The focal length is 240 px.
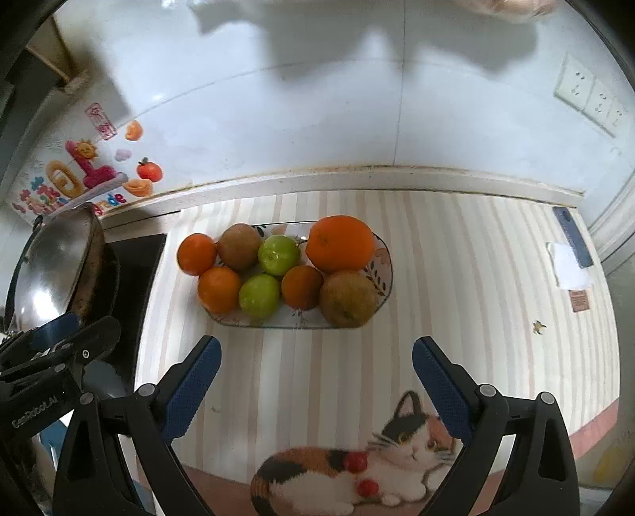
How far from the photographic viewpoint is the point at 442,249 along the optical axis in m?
0.338

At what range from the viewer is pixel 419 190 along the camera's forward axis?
39.8 cm

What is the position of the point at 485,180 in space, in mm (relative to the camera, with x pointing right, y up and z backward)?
(312, 164, -348)

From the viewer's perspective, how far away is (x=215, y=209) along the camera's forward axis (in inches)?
16.91

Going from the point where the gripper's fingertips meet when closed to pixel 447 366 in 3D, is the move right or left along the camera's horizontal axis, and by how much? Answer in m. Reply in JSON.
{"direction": "right", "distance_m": 0.051}

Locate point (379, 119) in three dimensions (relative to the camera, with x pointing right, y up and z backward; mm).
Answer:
(89, 211, -288)

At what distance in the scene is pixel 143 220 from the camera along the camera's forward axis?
46.1 centimetres

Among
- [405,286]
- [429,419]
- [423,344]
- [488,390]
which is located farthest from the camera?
[405,286]

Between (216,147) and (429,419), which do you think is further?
(216,147)

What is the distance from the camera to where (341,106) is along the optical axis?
27.3cm

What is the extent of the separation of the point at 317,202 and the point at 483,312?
1.043ft

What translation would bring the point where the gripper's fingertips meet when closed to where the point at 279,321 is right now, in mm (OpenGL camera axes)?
(-48, -29, -175)

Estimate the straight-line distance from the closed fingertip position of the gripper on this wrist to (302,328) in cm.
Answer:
18.7

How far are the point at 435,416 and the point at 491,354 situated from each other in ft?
0.379

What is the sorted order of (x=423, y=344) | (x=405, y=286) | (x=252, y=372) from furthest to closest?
(x=405, y=286) > (x=252, y=372) > (x=423, y=344)

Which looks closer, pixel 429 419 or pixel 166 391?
pixel 166 391

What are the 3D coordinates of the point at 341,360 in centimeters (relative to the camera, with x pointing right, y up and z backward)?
(3.2, -11.3, -29.0)

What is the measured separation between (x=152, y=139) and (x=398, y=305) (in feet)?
1.519

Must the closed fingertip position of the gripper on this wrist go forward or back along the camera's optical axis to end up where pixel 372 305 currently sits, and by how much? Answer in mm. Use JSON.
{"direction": "forward", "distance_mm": 125}

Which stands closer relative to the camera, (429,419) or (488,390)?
(488,390)

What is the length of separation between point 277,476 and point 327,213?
39.6cm

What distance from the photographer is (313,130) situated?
313mm

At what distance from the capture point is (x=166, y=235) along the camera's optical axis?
16.62 inches

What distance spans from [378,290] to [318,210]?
173 millimetres

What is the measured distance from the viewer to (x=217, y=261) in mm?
326

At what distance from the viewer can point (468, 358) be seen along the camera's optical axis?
10.38 inches

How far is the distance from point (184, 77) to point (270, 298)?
0.319 meters
